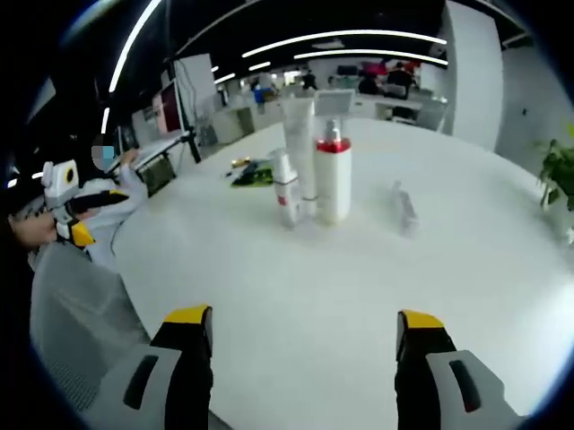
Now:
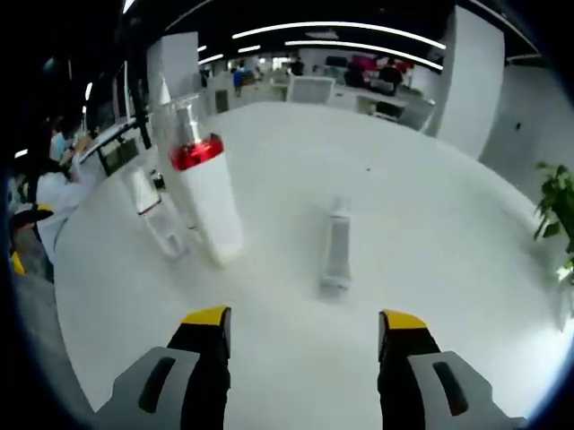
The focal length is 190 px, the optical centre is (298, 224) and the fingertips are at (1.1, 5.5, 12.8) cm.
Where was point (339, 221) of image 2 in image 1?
[402, 192]
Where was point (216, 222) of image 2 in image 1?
[340, 194]
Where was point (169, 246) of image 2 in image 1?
[294, 215]
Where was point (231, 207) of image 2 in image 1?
[349, 183]
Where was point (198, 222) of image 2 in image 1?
[331, 191]
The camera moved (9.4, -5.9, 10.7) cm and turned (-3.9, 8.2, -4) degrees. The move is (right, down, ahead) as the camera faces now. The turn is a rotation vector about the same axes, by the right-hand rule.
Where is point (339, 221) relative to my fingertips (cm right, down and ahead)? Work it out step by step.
Same point in image 1: (402, 192)
Lens distortion: too large to triangulate
Estimated depth ≈ 20.0 cm
Right of the camera = (x − centre x) × depth / focal length = (339 − 298) × 20.0 / 190 = 4.3 cm
Down from the camera = (y − centre y) × depth / focal length = (221 − 224) × 20.0 / 190 = -0.3 cm
Offset = (right, down, depth) − fingertips = (4.3, -0.3, 20.0) − (1.1, 5.5, 12.8) = (3.2, -5.8, 7.2) cm
Between the fingers? no
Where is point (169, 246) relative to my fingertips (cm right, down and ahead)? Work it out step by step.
Same point in image 1: (294, 215)
Lens distortion: too large to triangulate
Estimated depth ≈ 17.0 cm
Right of the camera ≈ -14.0 cm
Down from the camera ≈ 2.4 cm
Offset = (right, down, depth) − fingertips = (-14.0, 2.4, 17.0) − (1.1, 5.5, 12.8) = (-15.1, -3.1, 4.2) cm
Between the fingers? no
